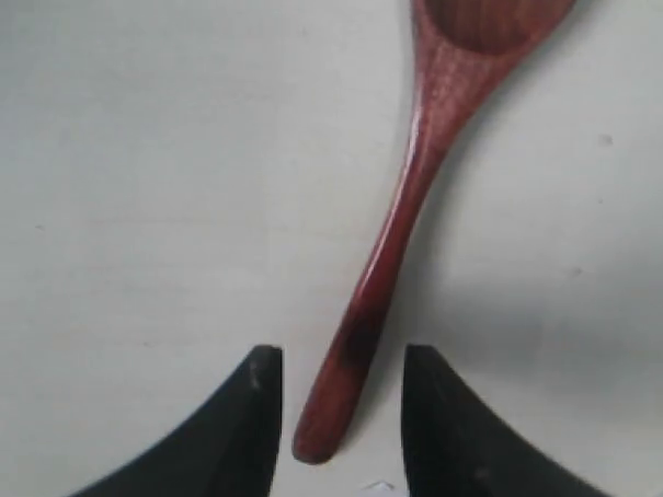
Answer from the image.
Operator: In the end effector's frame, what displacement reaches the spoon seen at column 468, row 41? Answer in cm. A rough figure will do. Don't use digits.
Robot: right: three centimetres, up: seven centimetres, forward: three centimetres
